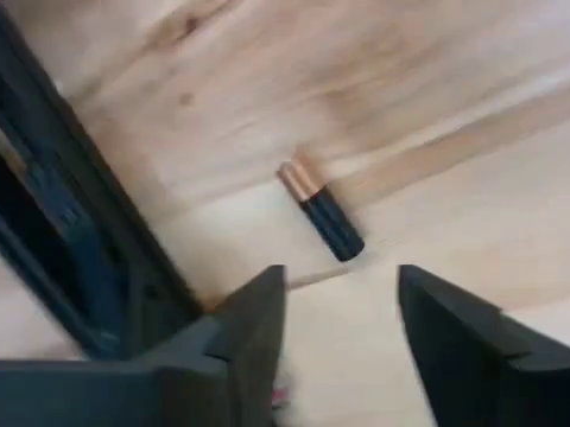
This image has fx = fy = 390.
<question>Find the depth of the black frame rail located at (37, 225). Use cm.</question>
<answer>The camera is 17.8 centimeters from the black frame rail located at (37, 225).</answer>
<question>Horizontal alignment with the black frame rail located at (37, 225) requires moving which way, left or right?</question>
<answer>From what I can see, left.</answer>
